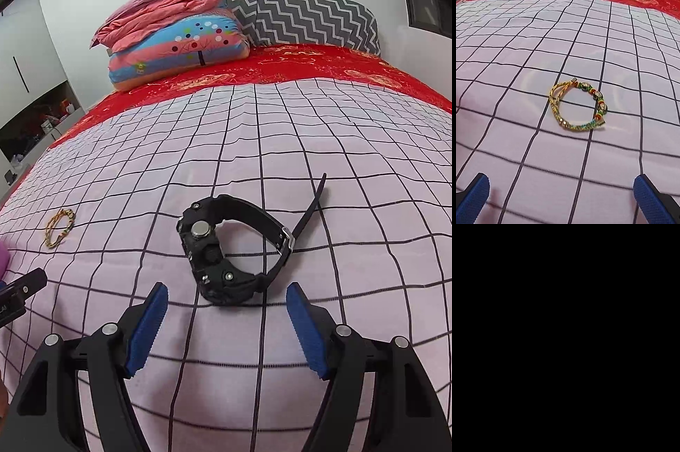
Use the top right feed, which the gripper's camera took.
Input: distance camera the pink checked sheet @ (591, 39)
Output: About 10.2 inches
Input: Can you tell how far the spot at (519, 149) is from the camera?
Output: About 5.6 inches
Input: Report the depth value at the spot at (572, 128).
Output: About 6.2 inches
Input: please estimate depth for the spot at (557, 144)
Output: About 5.8 inches
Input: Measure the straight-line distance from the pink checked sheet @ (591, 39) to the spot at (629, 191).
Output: About 8.6 inches
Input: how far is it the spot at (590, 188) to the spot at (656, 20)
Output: About 16.2 inches
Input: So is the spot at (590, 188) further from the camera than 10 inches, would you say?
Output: No
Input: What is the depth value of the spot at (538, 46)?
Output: About 9.5 inches
